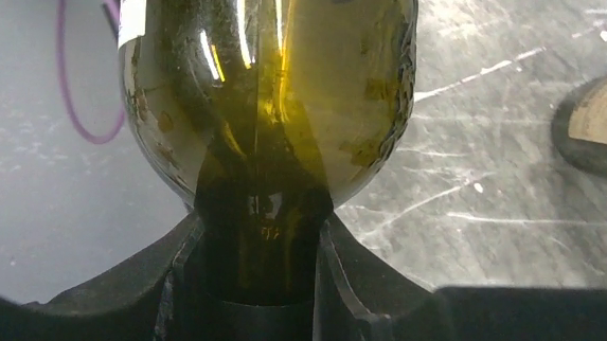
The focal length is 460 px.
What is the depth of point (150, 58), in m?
0.096
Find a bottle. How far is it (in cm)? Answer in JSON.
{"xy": [267, 21], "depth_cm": 9.0}
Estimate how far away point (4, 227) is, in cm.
52.0
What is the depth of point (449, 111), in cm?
37.0
